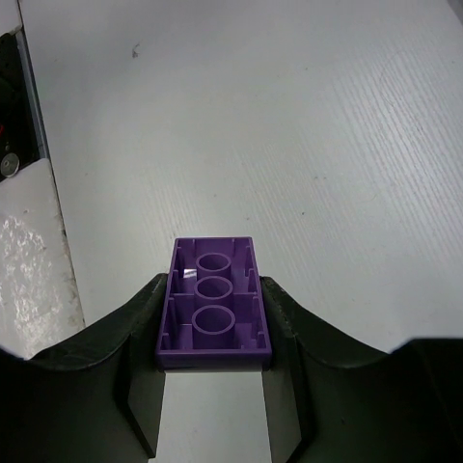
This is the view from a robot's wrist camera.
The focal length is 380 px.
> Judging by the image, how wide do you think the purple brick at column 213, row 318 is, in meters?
Around 0.031 meters, I'd say.
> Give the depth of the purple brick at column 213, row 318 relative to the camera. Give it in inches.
Estimated at 4.6 inches.
